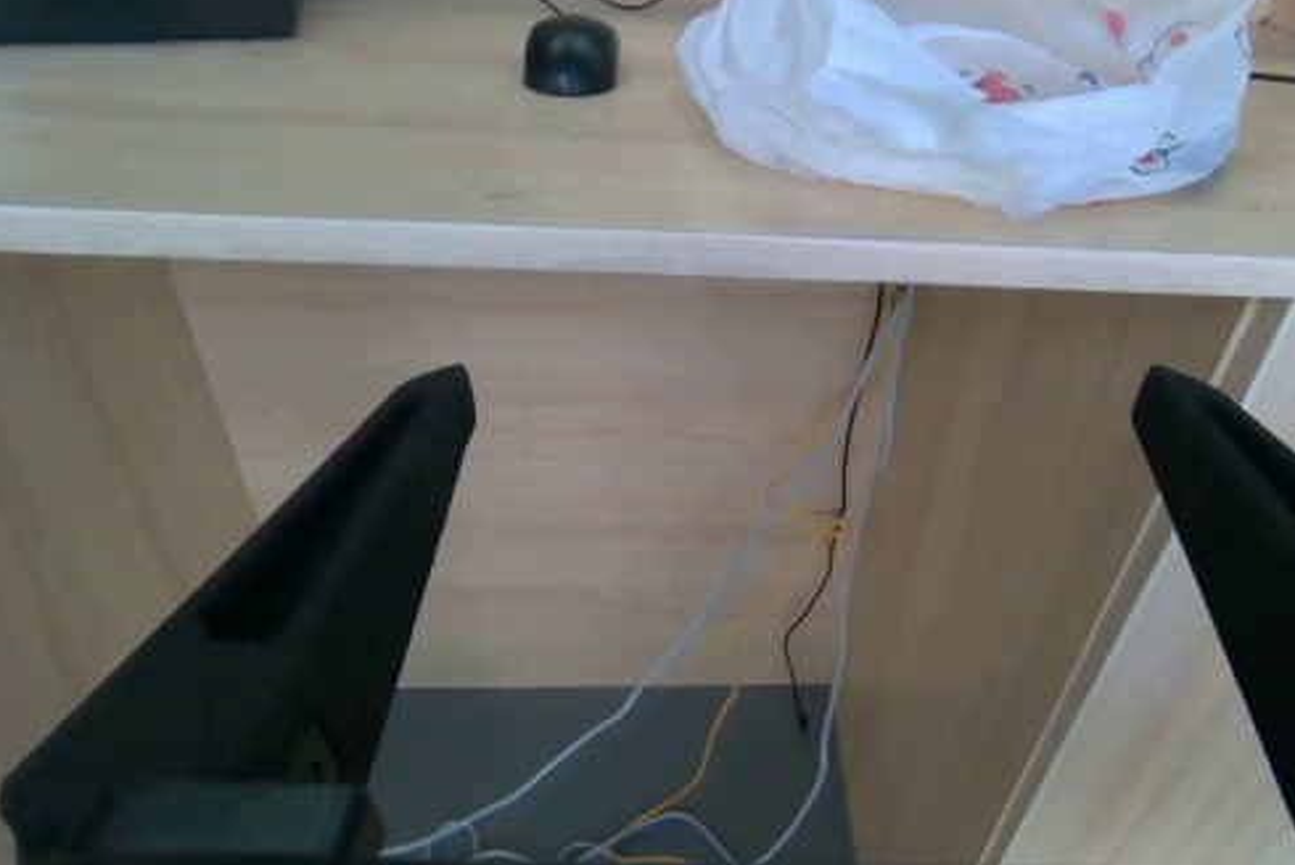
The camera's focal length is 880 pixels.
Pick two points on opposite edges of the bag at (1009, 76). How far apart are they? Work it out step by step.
Real size: about 29.7 cm
Opposite edges: (685, 76), (1248, 76)
Size in pixels = 1248 - 685 = 563 px
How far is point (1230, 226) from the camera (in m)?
0.400
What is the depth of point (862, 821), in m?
1.122
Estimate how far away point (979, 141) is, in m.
0.328
